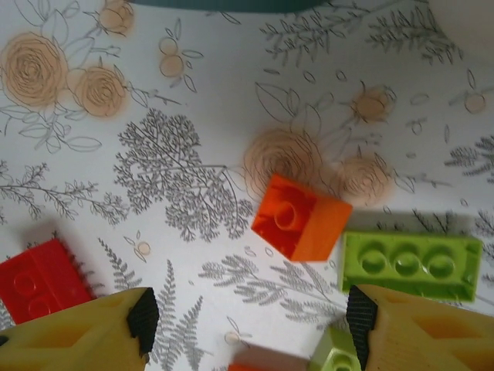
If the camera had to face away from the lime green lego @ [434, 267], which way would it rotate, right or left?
Left.
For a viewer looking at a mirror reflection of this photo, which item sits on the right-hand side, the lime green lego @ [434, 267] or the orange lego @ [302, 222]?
The orange lego.
